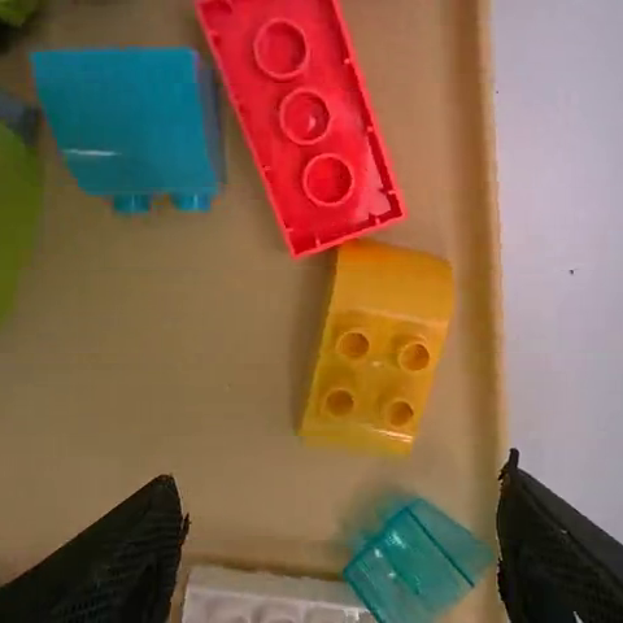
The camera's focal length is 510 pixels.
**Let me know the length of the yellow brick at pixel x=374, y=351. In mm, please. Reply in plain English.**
57 mm.

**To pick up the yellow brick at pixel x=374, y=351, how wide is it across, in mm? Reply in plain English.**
Best guess: 31 mm.

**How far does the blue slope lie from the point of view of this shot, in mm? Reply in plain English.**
I'd say 105 mm.

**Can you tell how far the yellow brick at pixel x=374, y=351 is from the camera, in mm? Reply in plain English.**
132 mm, roughly.

